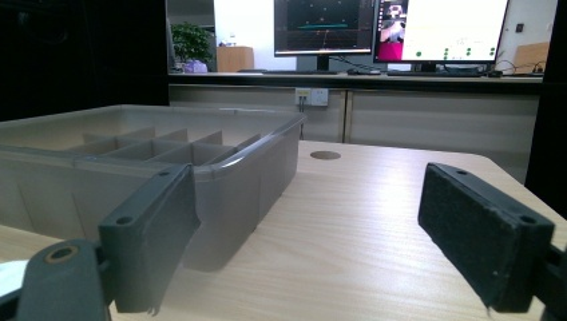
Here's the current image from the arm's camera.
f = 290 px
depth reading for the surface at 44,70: 82.4 centimeters
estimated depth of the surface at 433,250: 22.4 centimeters
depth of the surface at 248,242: 23.5 centimeters
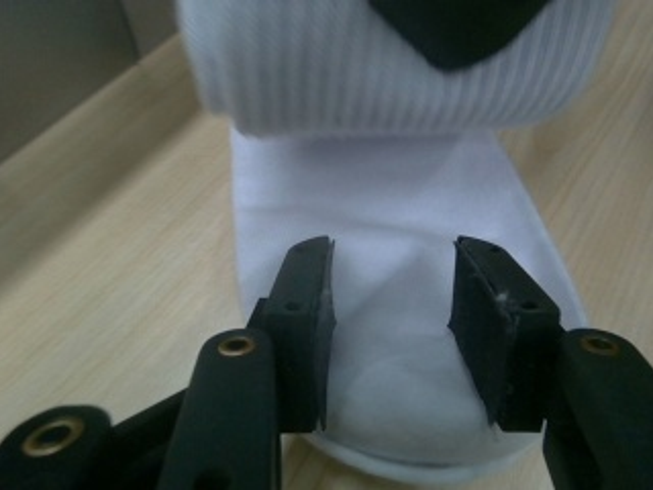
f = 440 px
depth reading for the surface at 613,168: 14.7 centimeters
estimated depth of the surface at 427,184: 12.5 centimeters
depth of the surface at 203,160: 13.9 centimeters
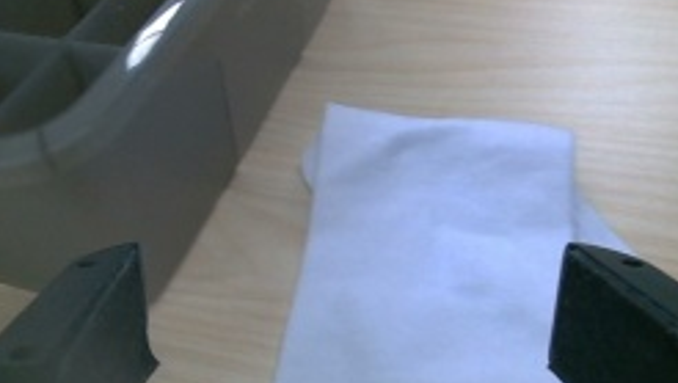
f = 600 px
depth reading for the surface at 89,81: 20.9 centimeters
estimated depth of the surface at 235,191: 21.7 centimeters
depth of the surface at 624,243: 19.1 centimeters
